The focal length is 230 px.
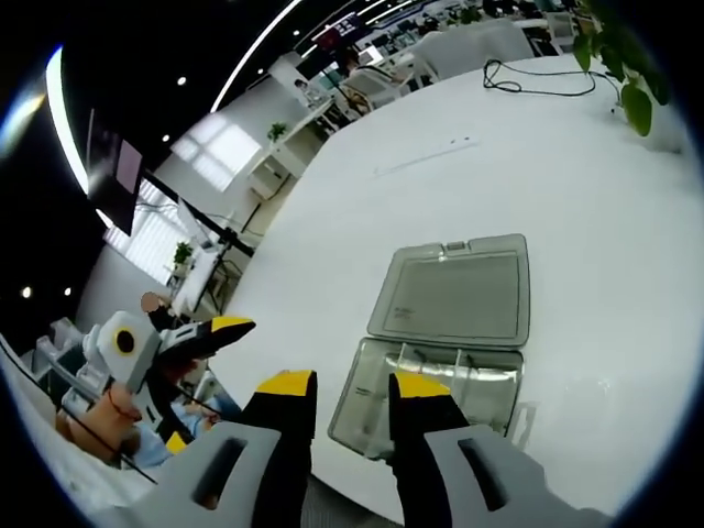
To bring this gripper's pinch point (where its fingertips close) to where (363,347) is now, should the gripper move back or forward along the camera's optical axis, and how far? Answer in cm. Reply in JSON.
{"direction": "forward", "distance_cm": 10.5}

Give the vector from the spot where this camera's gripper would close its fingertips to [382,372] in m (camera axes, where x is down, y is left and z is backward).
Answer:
(0.055, -0.029, -0.119)

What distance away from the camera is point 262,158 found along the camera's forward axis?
12.793ft

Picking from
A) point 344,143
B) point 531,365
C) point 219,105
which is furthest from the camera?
point 219,105

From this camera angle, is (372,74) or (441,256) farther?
(372,74)

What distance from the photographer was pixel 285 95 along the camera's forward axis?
197.06 inches

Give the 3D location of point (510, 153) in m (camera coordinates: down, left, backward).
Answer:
(-0.190, -0.259, -0.281)

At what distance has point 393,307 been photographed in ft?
0.835

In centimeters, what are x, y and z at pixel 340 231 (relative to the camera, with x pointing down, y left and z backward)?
(-7.8, 2.5, -47.3)

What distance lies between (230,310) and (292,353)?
1.364 ft

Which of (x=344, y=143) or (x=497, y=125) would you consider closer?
(x=497, y=125)

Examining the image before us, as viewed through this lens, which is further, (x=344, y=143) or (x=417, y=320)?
(x=344, y=143)

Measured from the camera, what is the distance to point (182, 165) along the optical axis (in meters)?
3.644

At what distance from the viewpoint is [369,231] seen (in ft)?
1.346

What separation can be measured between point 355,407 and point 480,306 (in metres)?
0.163

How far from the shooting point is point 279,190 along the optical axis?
4.402 meters

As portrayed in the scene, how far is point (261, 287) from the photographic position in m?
0.585

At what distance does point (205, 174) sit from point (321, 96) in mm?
2945

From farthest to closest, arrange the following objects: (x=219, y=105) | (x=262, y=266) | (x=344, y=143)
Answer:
(x=219, y=105), (x=344, y=143), (x=262, y=266)

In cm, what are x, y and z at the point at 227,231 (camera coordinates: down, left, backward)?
(-15.9, 52.7, -86.8)

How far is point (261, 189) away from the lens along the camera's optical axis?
173.76 inches

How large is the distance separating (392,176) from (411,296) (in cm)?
31.5

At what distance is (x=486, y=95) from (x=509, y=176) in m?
0.386

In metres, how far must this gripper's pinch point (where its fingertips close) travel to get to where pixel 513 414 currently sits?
0.117

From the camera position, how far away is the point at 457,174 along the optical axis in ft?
1.115

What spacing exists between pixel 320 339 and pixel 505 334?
0.259 m

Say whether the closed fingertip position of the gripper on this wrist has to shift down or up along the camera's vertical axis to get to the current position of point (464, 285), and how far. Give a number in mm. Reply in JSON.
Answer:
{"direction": "up", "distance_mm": 45}
